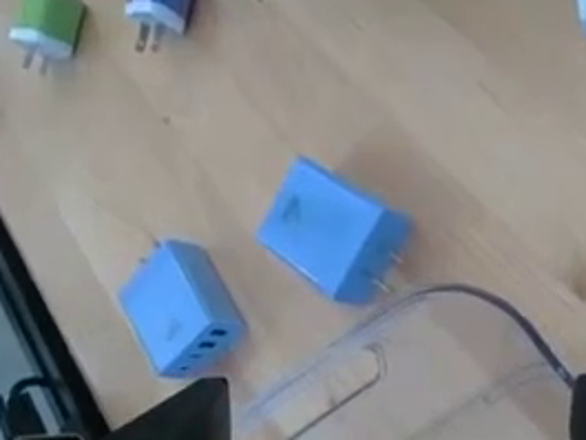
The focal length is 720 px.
> Find the depth of pixel column 166, row 392. (Unit: millimeters) Digits only.
388
> Where along the depth axis is pixel column 295, row 326, counting from the camera (millimeters)? Digits only.
345
> How far from pixel column 407, row 346 is pixel column 116, row 34 (millimeters)? Digits only.
293
> Can you tell me which is farther away, pixel column 116, row 34 or pixel column 553, row 359?
pixel column 116, row 34
> I'm trying to figure out if pixel column 529, row 407 or pixel column 273, row 244 is closer to the camera. Which?
pixel column 529, row 407
> What's the camera depth reading for pixel column 407, row 346 (millimeters)? Digits only.
308
